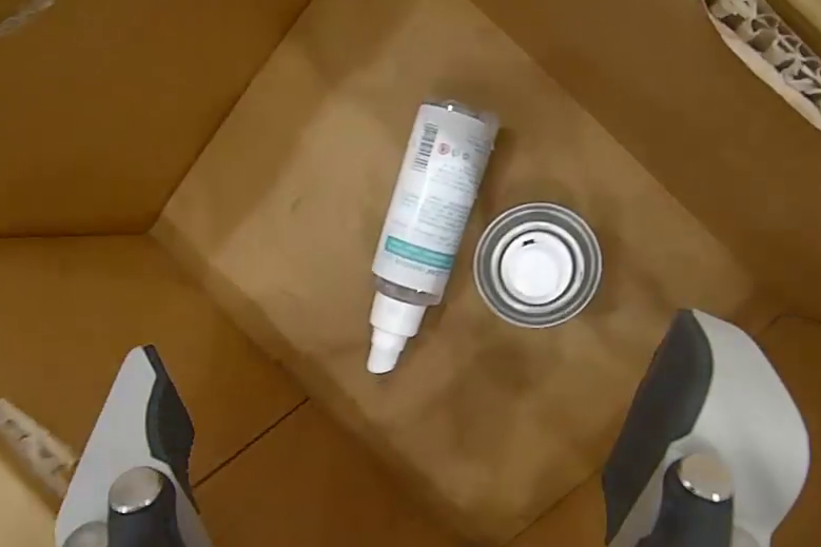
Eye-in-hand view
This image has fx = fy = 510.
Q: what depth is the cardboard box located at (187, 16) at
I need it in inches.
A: around 8.7 in
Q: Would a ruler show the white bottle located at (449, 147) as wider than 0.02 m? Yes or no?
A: yes
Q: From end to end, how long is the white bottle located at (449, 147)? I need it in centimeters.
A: around 14.4 cm
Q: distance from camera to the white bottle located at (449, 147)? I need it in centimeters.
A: around 23.9 cm
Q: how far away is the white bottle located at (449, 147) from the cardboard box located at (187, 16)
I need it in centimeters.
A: around 13.0 cm
